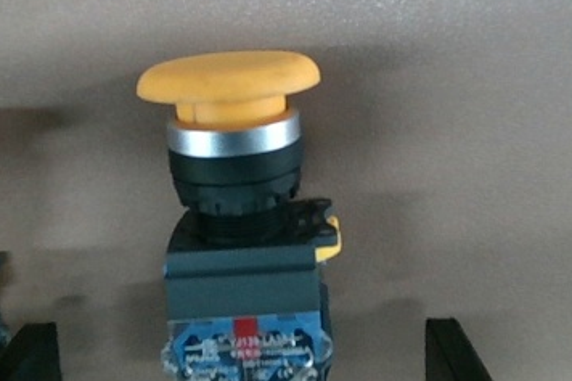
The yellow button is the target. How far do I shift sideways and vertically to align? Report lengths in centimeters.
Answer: 0.0 to the left, 6.6 up
